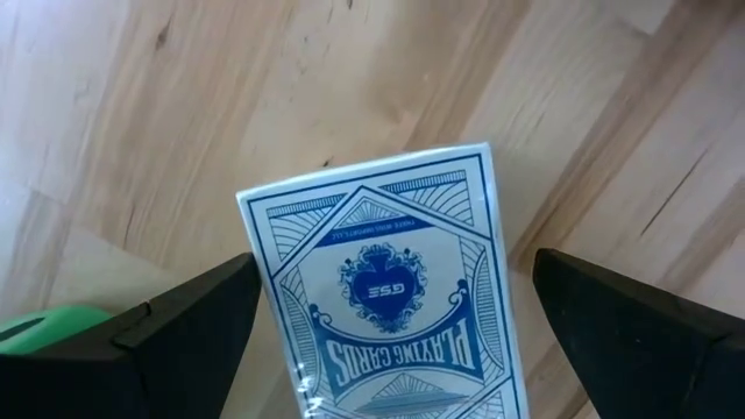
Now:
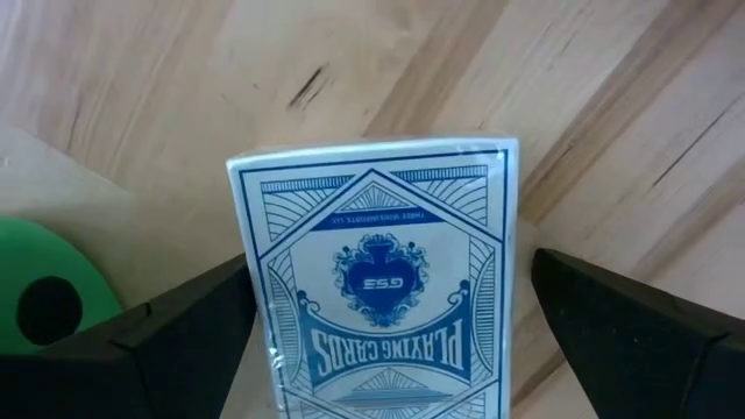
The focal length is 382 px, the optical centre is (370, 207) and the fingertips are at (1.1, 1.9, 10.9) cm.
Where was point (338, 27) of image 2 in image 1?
[339, 125]
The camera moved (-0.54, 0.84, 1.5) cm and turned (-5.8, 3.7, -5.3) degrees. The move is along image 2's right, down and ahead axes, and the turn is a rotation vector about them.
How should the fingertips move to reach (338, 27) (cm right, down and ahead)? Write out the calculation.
In image 1: (339, 125)
Lens distortion: small
Without the rotation = (339, 125) rotated by (5.8, -3.7, 5.3) degrees = (323, 79)
Disparity in y = 79 - 27 = 52 px
Pixels from centre = 79 - 207 = -128 px
Depth = (focal length · move down - pixels from centre · move ahead) / disparity = (382 · 0.84 - (-128) · 1.5) / 52 = (320.88 - (-192)) / 52 = 512.88 / 52 = 9.9 cm
Right of the camera = (x - centre x) · depth / focal length = (338 - 370) · 9.9 / 382 = -0.8 cm
Down from the camera = (y - centre y) · depth / focal length = (27 - 207) · 9.9 / 382 = -4.7 cm
From the fingertips = (right, down, depth) - fingertips = (-0.8, -4.7, 9.9) - (1.1, 1.9, 10.9) = (-1.9, -6.6, -1.0) cm
Would the fingertips close on that exact spot? no
